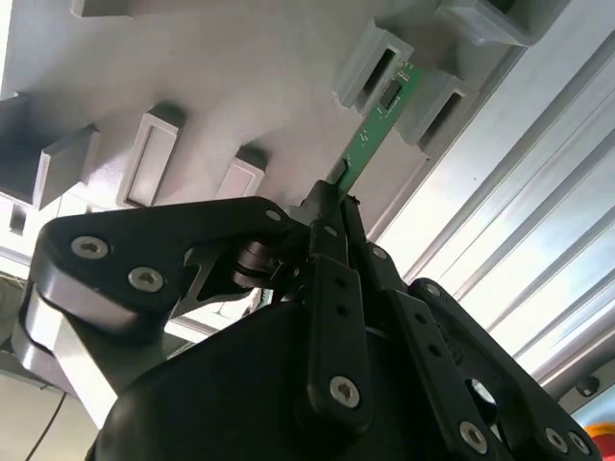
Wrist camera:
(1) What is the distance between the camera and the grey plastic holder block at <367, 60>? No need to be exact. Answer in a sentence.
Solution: The depth is 0.16 m.
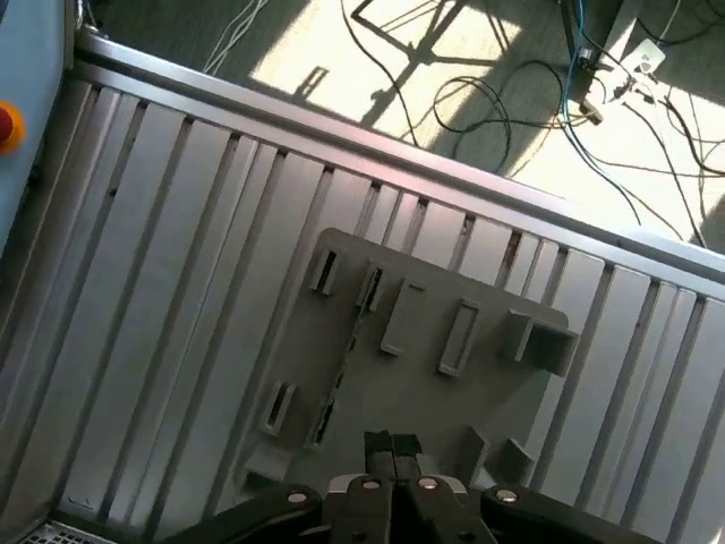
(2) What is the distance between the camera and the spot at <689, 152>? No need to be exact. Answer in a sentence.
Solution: The depth is 1.20 m.
